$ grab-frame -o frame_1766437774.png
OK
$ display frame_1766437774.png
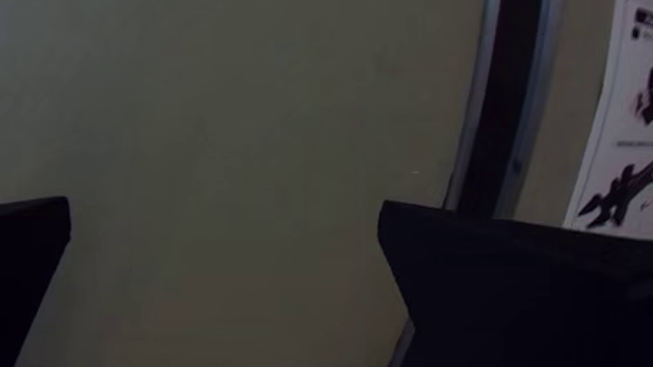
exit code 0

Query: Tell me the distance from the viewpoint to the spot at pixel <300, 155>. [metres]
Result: 0.513 m
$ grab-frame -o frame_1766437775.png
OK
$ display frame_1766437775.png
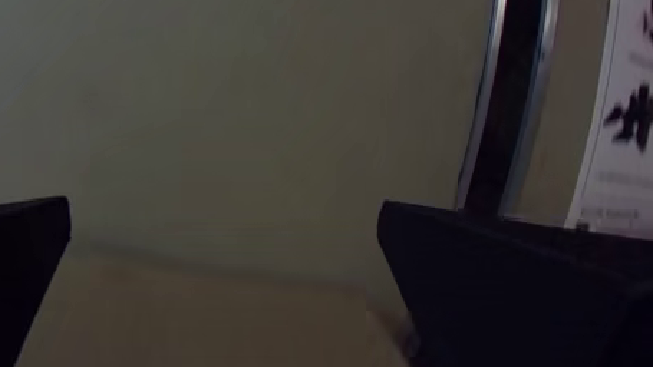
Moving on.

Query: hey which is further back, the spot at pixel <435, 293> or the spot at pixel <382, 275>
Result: the spot at pixel <382, 275>
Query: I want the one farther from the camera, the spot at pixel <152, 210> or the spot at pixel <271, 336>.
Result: the spot at pixel <152, 210>
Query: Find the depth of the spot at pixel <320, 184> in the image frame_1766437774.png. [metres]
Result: 0.534 m
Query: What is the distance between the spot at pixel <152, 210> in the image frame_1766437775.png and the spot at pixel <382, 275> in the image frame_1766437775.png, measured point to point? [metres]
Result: 0.319 m
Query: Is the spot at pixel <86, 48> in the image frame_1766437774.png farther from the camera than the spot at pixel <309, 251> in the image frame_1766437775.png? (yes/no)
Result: no
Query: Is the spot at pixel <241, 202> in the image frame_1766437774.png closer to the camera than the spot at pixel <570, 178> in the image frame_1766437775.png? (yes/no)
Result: yes
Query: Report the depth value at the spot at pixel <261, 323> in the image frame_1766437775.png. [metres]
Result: 0.518 m
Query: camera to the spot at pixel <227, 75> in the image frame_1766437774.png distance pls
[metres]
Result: 0.457 m
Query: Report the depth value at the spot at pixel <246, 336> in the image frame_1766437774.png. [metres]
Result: 0.590 m
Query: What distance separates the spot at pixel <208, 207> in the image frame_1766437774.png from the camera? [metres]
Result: 0.505 m
